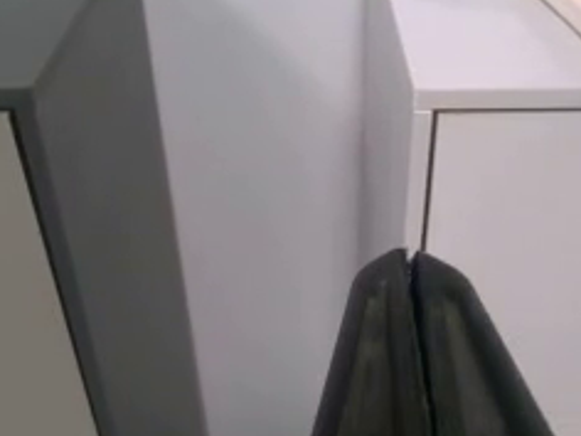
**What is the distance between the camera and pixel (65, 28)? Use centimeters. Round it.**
I'd estimate 42 cm.

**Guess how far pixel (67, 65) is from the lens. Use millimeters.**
I'd estimate 408 mm.

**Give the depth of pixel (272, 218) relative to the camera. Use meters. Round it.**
About 0.67 m from the camera.

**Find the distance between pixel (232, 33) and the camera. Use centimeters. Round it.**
Depth: 59 cm.

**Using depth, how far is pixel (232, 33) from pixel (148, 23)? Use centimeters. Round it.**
6 cm

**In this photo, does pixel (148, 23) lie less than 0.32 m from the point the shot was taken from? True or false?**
false

